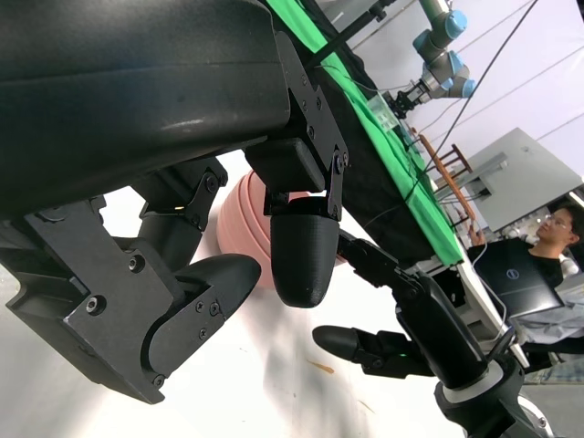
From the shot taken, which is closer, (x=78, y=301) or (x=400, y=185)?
(x=78, y=301)

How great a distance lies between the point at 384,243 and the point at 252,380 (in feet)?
3.14

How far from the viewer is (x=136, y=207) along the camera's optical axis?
28.4cm

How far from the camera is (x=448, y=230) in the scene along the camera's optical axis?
1270 mm

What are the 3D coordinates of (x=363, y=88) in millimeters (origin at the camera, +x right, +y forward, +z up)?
(211, 1146, 416)

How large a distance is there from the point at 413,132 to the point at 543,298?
0.97 m

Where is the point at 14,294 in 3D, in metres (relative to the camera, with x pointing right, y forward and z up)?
(-0.144, 0.183, -0.039)

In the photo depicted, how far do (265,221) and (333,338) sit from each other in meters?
0.11

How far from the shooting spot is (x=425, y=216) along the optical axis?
1.13 metres

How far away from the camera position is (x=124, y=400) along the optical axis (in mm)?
198

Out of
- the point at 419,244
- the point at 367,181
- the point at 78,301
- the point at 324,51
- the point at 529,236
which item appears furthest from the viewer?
the point at 529,236

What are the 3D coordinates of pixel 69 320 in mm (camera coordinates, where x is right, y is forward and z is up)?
(-47, 75, -21)

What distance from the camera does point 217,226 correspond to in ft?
1.11

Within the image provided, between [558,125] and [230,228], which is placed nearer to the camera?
[230,228]

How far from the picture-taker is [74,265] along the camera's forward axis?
0.07m

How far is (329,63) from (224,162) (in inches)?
25.08

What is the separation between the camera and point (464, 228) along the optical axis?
1.41 meters

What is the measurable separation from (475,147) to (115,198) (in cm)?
250.3

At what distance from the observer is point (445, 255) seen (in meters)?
1.21

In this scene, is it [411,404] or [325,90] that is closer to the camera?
[411,404]

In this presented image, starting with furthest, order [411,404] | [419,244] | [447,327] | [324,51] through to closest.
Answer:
1. [419,244]
2. [324,51]
3. [411,404]
4. [447,327]

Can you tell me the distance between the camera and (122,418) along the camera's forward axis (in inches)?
7.57

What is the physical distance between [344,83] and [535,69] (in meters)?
1.78
